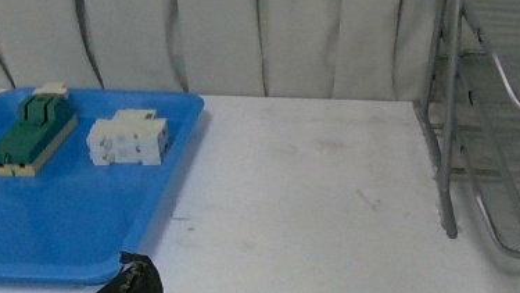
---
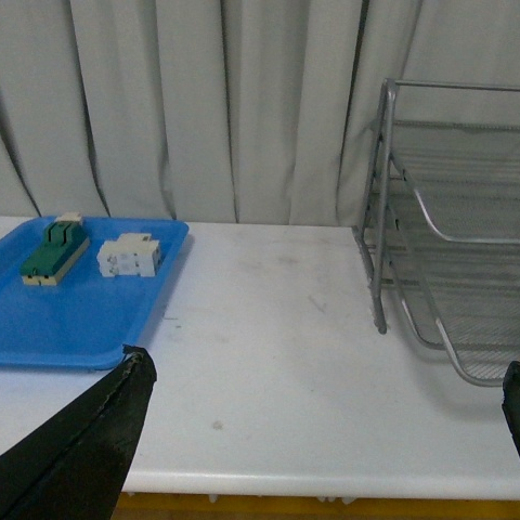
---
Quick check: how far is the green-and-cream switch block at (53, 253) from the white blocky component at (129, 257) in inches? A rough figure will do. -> 4 inches.
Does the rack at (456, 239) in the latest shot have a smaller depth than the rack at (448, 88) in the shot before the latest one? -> Yes.
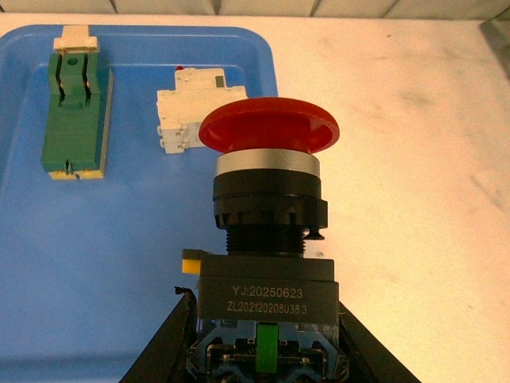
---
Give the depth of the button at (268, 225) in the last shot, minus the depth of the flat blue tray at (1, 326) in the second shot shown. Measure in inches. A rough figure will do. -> -17 inches.
